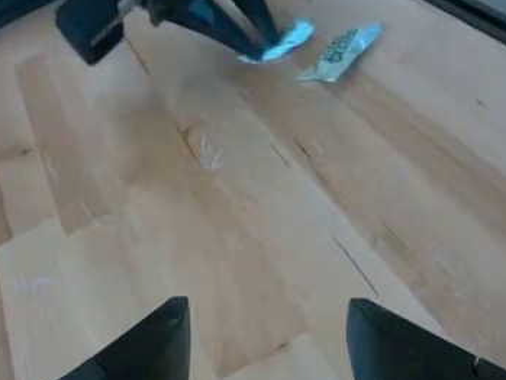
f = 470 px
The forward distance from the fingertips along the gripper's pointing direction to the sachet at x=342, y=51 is 21.0 cm.
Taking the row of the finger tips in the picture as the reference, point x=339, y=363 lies below it.
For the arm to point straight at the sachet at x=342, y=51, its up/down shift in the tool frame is 6.4 cm up.
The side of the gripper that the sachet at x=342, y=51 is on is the right.
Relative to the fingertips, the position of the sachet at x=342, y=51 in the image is higher.
